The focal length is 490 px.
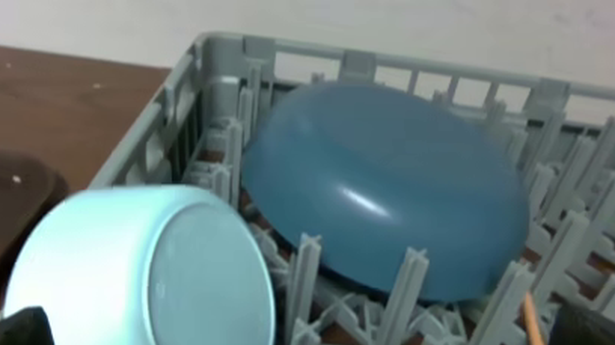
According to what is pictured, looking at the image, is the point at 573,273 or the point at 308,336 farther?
the point at 573,273

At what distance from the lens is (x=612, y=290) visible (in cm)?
24.7

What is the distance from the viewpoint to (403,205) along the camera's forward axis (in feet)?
0.868

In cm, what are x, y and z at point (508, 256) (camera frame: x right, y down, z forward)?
(11.6, 4.9, 28.2)

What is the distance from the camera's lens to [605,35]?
575 mm

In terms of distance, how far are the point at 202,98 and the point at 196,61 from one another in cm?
3.4

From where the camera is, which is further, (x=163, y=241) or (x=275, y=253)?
(x=275, y=253)

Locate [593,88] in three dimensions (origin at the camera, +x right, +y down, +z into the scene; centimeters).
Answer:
(27.2, -8.0, 46.6)

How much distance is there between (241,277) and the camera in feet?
0.691

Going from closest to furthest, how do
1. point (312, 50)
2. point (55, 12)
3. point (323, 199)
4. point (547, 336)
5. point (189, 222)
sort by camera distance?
point (547, 336) → point (189, 222) → point (323, 199) → point (312, 50) → point (55, 12)

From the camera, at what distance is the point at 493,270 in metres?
0.277

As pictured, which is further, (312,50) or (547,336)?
(312,50)

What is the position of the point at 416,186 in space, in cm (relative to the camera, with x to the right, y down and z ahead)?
(6.1, 0.8, 27.4)

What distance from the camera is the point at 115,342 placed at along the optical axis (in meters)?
0.154

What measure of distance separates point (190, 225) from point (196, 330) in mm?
39

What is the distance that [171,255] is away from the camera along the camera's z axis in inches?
6.94

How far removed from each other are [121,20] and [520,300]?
1.731ft

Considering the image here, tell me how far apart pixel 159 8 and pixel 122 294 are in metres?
0.486

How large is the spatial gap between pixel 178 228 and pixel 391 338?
14.7cm

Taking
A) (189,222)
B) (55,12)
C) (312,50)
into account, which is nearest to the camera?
(189,222)

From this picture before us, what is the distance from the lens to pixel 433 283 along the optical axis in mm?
266

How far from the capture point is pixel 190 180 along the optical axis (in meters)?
0.390

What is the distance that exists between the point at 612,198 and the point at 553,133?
0.315 ft
